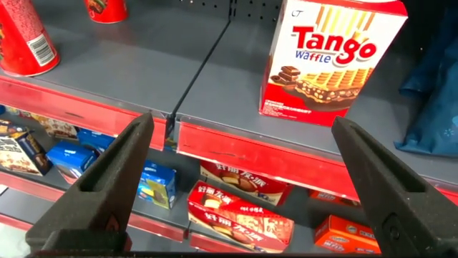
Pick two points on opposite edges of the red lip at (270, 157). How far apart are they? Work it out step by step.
True size ~ 4.1 cm
Edges: (266, 177), (274, 145)
Apparent size = sqrt((274 - 266)**2 + (177 - 145)**2) = 33 px
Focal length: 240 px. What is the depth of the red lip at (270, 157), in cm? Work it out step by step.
Distance = focal length * true size / apparent size = 240 * 4.1 / 33 = 29.8 cm
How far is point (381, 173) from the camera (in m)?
0.084
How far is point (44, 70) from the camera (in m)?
0.320
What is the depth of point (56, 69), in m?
0.331
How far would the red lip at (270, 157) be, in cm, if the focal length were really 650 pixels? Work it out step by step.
Distance = focal length * true size / apparent size = 650 * 4.1 / 33 = 80.8 cm
